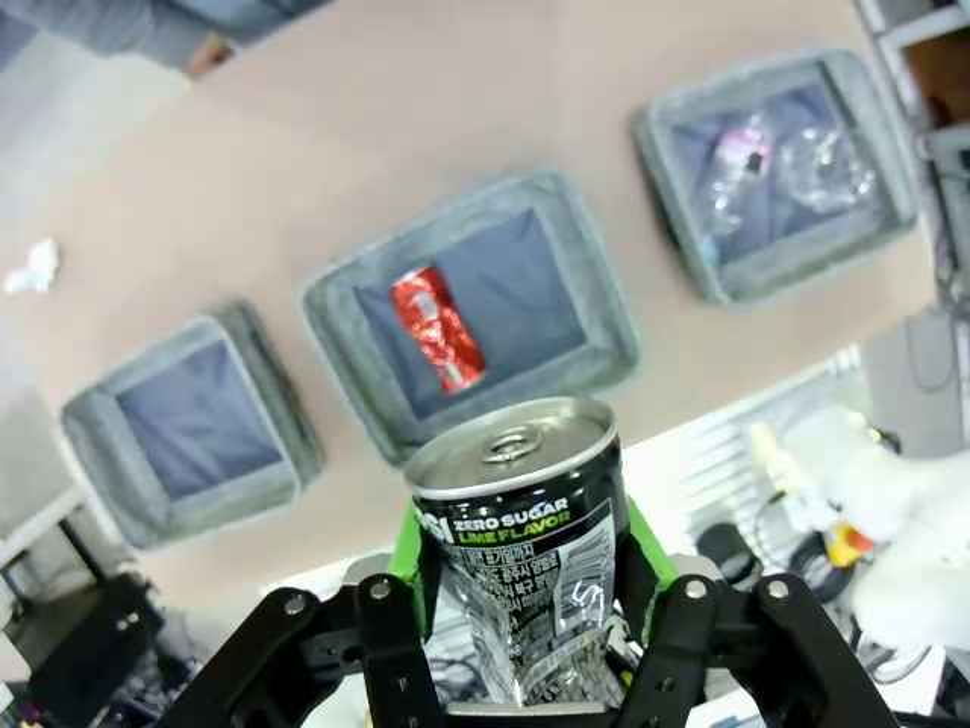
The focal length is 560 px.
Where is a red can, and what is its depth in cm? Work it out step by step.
Pixel: (422, 299)
Edges: (409, 274), (466, 388)
Apparent span = √((466 − 409)² + (388 − 274)²) = 127 px
Physical span ≈ 12.4 cm
Distance from the camera = focal length × physical span / apparent span = 560 × 12.4 / 127 = 54.7 cm
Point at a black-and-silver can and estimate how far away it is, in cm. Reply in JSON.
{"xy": [520, 499], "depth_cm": 10.5}
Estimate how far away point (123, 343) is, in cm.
60.1
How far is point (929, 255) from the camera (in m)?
0.54
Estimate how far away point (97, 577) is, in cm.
163.8
